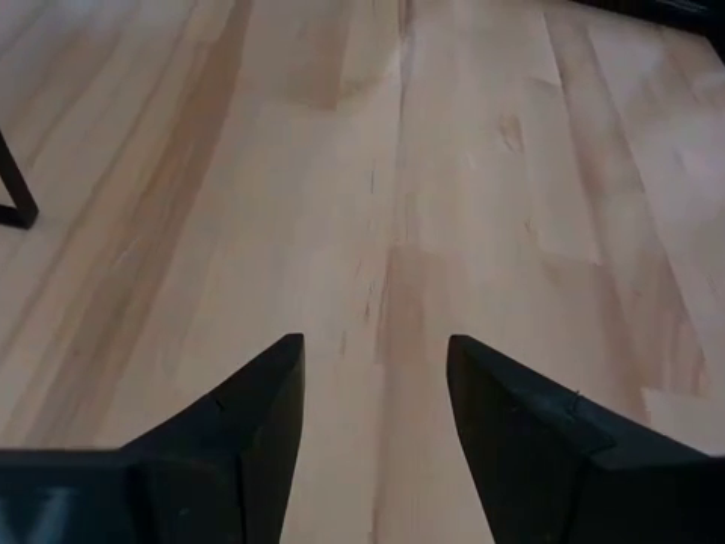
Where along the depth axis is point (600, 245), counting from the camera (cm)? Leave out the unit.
31.8
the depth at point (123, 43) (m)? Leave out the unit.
0.325
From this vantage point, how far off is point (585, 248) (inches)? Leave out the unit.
12.3
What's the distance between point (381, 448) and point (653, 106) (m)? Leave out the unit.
0.395
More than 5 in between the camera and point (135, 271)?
yes
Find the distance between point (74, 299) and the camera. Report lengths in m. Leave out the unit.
0.216
